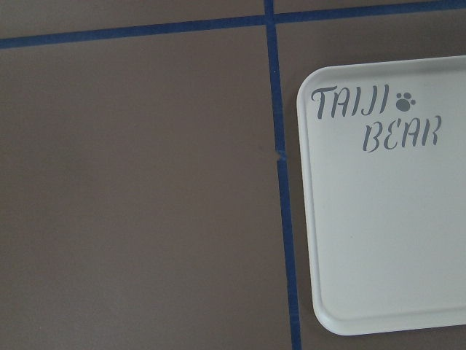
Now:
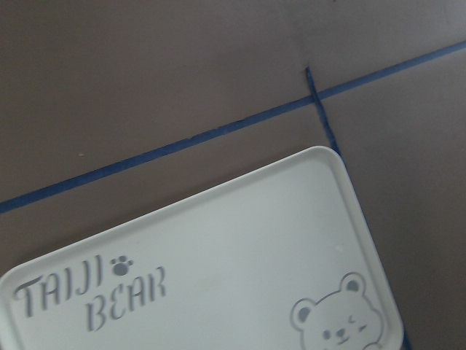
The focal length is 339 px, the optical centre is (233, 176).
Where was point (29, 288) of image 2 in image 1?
[324, 94]
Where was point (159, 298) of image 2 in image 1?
[429, 145]
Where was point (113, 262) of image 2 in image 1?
[398, 95]
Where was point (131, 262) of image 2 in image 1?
[414, 101]
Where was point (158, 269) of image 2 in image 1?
[436, 117]
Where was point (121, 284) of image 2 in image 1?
[399, 119]
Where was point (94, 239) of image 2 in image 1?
[390, 67]
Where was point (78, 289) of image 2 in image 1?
[362, 110]
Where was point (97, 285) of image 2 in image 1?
[380, 112]
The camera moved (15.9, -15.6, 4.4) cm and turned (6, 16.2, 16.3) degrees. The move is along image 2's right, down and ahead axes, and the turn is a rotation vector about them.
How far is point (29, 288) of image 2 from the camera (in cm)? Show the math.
Match in image 1: (324, 94)
Lens distortion: small
Without the rotation = (324, 94) rotated by (-6, -16.2, -16.3) degrees = (206, 124)
Disparity in x = 206 - 29 = 177 px
Pixels from centre = 206 - 233 = -27 px
Depth = (focal length · move right - pixels from centre · move ahead) / disparity = (339 · 15.9 - (-27) · 4.4) / 177 = (5390.1 - (-118.8)) / 177 = 5508.9 / 177 = 31.1 cm
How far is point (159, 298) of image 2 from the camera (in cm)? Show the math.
Match in image 1: (429, 145)
Lens distortion: small
Without the rotation = (429, 145) rotated by (-6, -16.2, -16.3) degrees = (307, 147)
Disparity in y = 147 - 298 = -151 px
Pixels from centre = 147 - 176 = -29 px
Depth = (focal length · move down - pixels from centre · move ahead) / disparity = (339 · (-15.6) - (-29) · 4.4) / (-151) = (-5288.4 - (-127.6)) / (-151) = -5160.8 / (-151) = 34.2 cm
